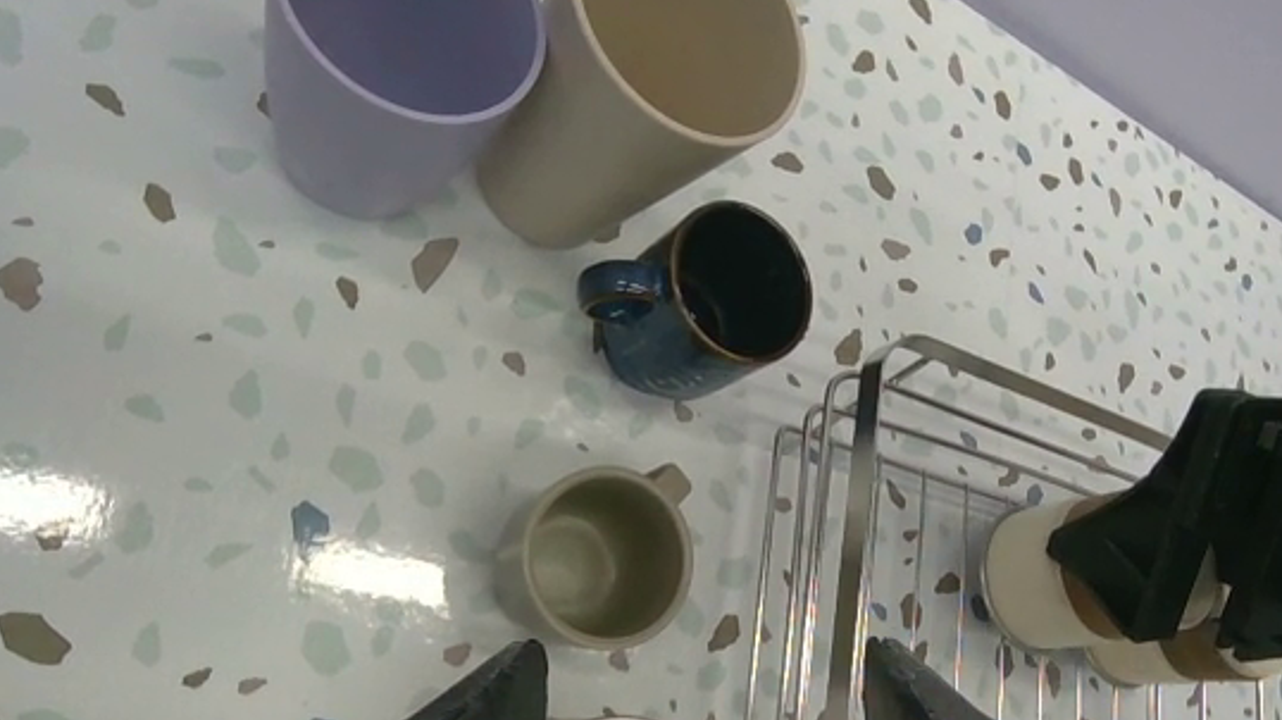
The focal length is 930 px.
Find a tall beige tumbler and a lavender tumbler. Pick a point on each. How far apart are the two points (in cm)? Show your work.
Tall beige tumbler: pixel (677, 63), depth ≈ 35.2 cm
Lavender tumbler: pixel (406, 41), depth ≈ 33.2 cm
Difference in the image plane ≈ 9.6 cm
Depth difference = 35.2 − 33.2 = 2.0 cm
Straight-line distance = √(difference in the image plane² + depth difference²) = √(9.6² + 2.0²) = 9.8 cm
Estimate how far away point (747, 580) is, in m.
0.426
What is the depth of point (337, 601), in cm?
33.2
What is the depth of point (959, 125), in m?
0.550
